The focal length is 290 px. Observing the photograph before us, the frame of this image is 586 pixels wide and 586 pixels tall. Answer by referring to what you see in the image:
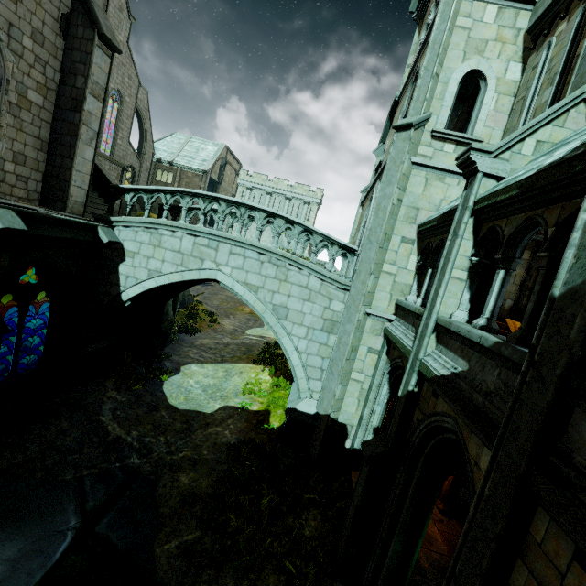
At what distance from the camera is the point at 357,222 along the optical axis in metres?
16.3

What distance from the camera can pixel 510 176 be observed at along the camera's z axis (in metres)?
5.39

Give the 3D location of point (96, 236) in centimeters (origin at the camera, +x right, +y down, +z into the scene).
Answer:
(-645, -185, 962)

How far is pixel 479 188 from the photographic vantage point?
563cm

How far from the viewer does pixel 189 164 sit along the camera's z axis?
45.7 meters

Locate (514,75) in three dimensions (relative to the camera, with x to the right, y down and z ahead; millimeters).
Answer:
(6362, -6256, 8430)

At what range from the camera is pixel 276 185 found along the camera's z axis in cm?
4709

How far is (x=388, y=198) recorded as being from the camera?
28.6ft

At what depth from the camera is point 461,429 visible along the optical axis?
4422 millimetres

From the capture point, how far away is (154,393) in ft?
38.7

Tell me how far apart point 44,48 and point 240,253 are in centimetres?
881

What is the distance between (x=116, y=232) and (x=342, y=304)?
827cm

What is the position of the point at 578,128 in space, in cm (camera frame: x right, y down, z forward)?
(524, -302, 538)

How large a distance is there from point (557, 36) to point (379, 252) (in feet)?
21.3

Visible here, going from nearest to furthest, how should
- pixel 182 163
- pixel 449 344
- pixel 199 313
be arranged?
pixel 449 344 → pixel 199 313 → pixel 182 163

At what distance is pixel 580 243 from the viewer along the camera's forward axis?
2.91m

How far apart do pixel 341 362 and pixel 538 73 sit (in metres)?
9.25

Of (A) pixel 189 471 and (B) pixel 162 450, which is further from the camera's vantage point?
(B) pixel 162 450

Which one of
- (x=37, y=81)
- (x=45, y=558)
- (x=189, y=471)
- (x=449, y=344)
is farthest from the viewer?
(x=37, y=81)

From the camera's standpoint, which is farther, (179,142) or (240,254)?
(179,142)

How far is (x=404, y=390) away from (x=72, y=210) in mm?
12281

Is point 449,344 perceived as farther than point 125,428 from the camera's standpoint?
No

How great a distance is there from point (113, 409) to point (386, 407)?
8930mm
